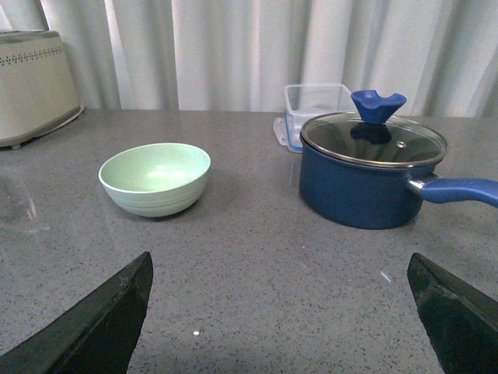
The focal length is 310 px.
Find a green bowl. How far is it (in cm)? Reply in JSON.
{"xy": [151, 179], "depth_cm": 43.5}
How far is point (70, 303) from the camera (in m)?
0.28
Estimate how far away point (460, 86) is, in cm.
72.4
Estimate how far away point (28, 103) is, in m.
0.59
